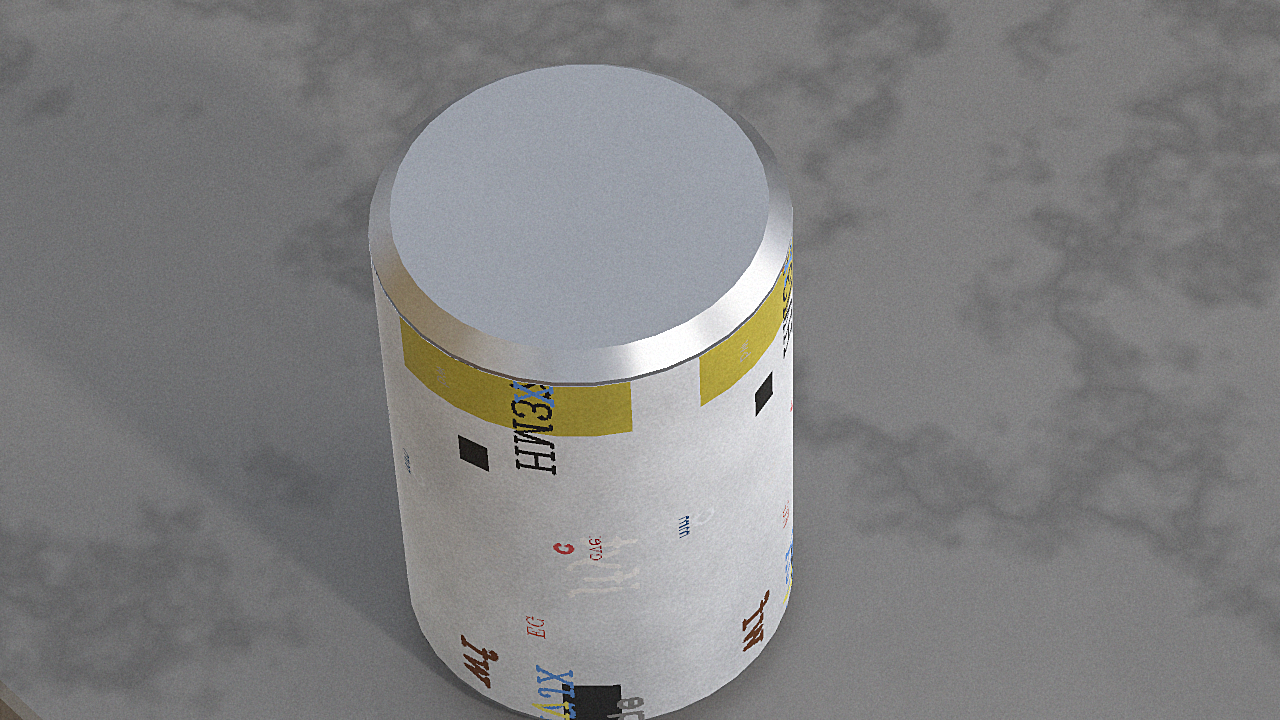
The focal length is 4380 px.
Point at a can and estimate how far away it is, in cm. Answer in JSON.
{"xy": [590, 388], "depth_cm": 74.2}
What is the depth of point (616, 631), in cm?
79.6
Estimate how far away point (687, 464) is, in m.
0.765
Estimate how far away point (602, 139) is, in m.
0.770
